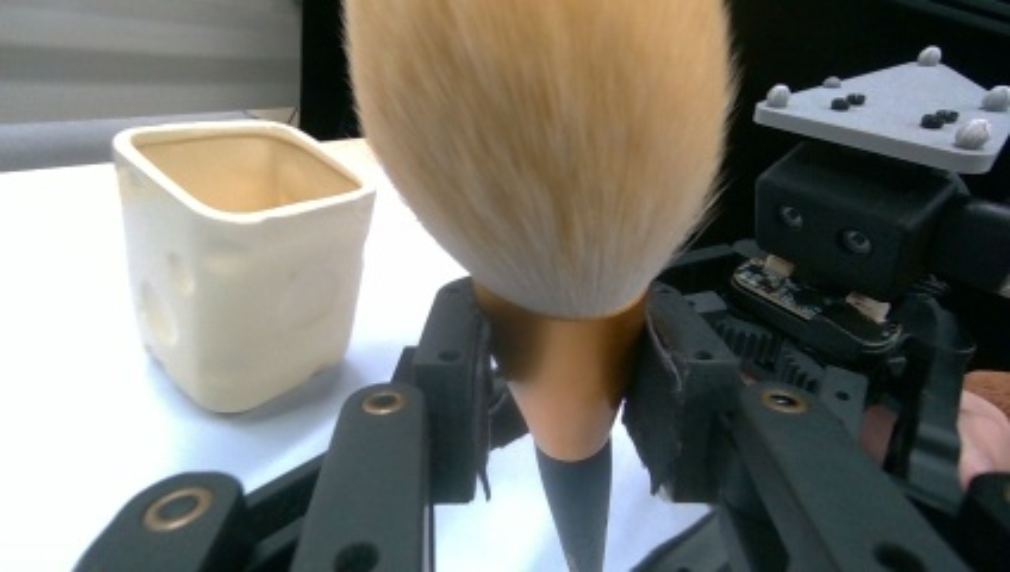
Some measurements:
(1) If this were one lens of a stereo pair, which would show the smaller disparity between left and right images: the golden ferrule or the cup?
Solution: The cup
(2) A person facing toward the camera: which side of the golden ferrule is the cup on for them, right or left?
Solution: Right
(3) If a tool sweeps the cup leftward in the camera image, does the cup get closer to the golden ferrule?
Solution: No
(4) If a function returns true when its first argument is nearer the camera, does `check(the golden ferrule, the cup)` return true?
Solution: Yes
